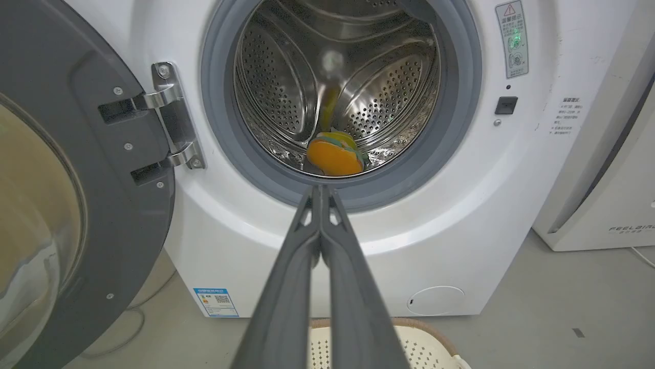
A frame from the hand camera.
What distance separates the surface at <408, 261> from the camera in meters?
0.434
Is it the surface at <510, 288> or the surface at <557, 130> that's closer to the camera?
surface at <557, 130>
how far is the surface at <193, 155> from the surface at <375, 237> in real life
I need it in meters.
0.312
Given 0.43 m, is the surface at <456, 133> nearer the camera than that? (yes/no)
yes
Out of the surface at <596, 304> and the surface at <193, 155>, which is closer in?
surface at <193, 155>
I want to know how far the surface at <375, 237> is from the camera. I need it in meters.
0.429
